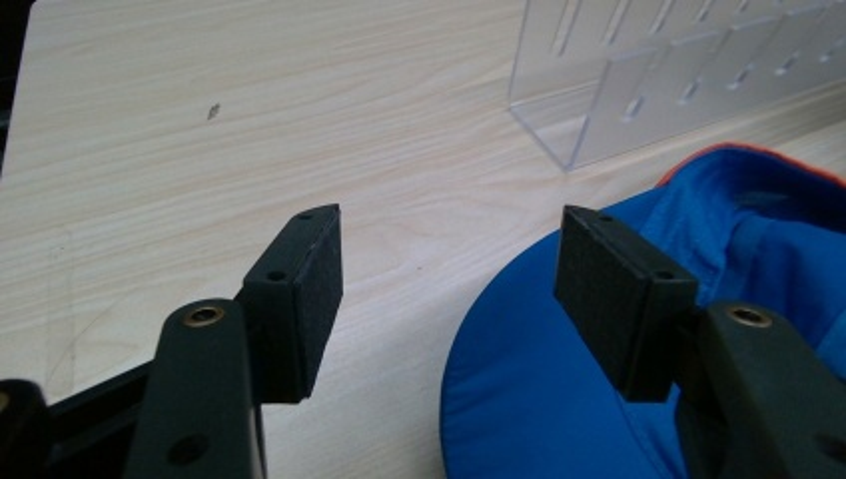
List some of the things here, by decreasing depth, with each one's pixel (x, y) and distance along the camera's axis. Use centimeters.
- clear acrylic rack: [591, 80], 28.7 cm
- blue cap: [523, 396], 14.6 cm

